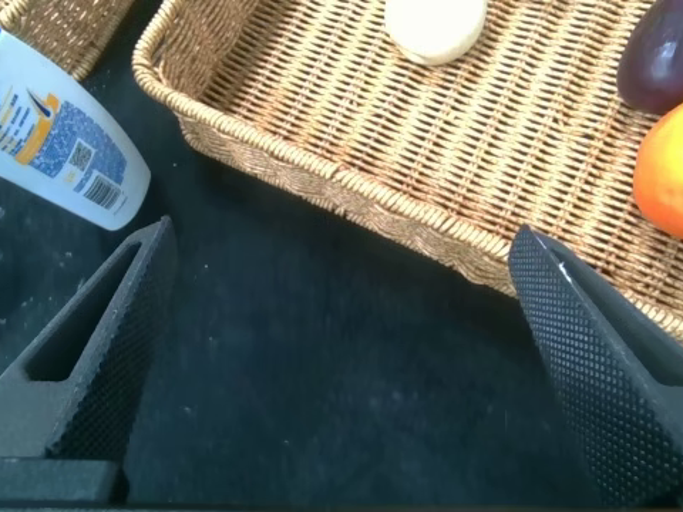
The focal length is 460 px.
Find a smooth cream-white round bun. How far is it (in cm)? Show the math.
Position in the image: (433, 27)
Edges: (387, 32), (480, 32)
Size in pixels = 480 - 387 = 93 px
Actual size ~ 5.3 cm
Depth = focal length * actual size / size in pixels = 460 * 5.3 / 93 = 26.2 cm
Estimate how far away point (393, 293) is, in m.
0.264
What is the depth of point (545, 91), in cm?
27.5
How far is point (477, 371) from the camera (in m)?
0.247
